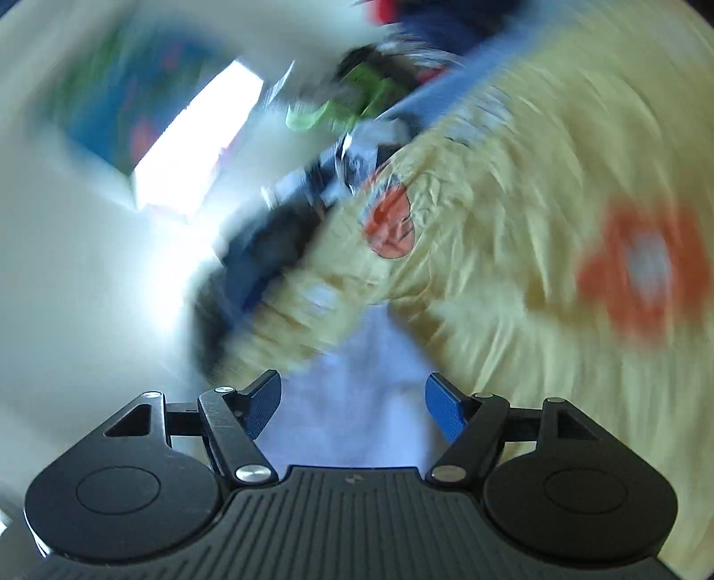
(1) Check: the surface at column 195, row 153 nearer than 100 centimeters to camera?
Solution: No.
(2) how far apart the surface at column 546, row 359 and the surface at column 609, row 226
Solution: Approximately 9.2 centimeters.
(3) Depth to the surface at column 546, row 359, please.
Solution: Approximately 15.7 centimeters.
(4) distance camera the surface at column 609, row 226
Solution: Approximately 15.3 centimeters.
(5) What's the distance from my viewpoint to the surface at column 631, row 257?
Solution: Approximately 13.4 centimeters.
